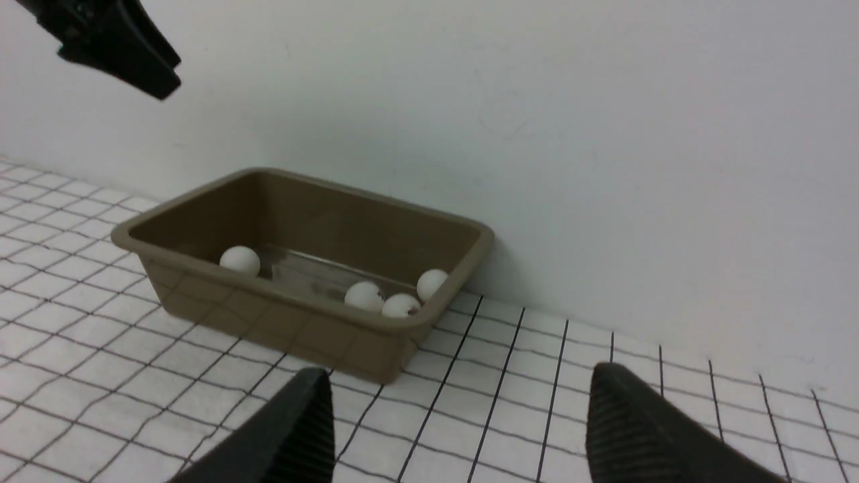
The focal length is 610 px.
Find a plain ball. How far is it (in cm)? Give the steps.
Location: (237, 255)
Opposite edges: (223, 253), (260, 265)
Size in the image = sqrt((260 - 223)^2 + (265 - 253)^2) = 39 px
Actual size: about 3.8 cm
Depth = focal length * actual size / size in the image = 610 * 3.8 / 39 = 59.4 cm
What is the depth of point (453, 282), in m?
0.526
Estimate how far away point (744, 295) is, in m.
0.586
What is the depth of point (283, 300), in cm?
48.0
